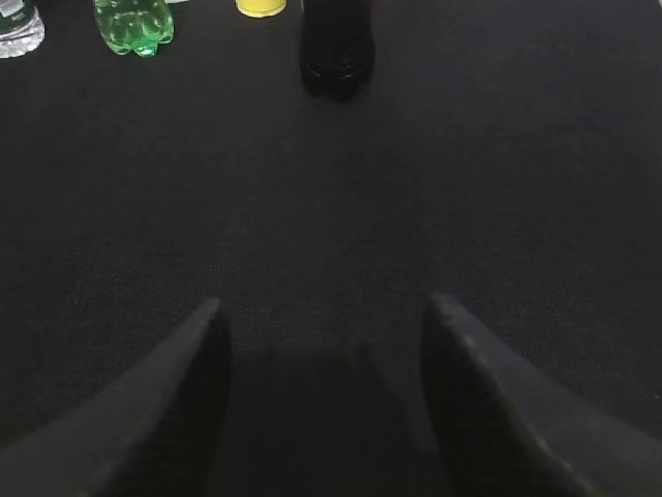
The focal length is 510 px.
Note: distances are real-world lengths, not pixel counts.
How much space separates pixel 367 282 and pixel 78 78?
294 mm

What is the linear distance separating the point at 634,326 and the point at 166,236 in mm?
287

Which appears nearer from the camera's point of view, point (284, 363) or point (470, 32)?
point (284, 363)

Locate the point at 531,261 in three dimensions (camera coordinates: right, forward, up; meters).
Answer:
(0.122, 0.314, -0.020)

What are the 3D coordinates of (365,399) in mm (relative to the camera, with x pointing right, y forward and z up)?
(17, 272, -91)

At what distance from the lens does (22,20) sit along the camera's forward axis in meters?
0.42

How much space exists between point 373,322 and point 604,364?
0.13 meters

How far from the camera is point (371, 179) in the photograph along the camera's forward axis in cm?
35.1

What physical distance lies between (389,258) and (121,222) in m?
0.18

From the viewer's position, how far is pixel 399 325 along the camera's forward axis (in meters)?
0.29

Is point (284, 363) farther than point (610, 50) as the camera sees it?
No

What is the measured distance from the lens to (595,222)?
1.080 feet

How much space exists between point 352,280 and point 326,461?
10.2 centimetres

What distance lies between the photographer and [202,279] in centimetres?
31.2

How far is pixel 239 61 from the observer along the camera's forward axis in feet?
1.39

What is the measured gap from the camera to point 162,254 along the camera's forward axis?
1.057 ft

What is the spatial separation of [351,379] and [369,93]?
0.23m

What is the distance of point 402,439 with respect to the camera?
0.26 m

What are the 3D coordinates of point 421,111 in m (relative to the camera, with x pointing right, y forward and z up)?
(0.067, 0.388, 0.090)

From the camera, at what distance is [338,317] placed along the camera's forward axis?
0.974 ft

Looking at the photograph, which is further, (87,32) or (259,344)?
(87,32)
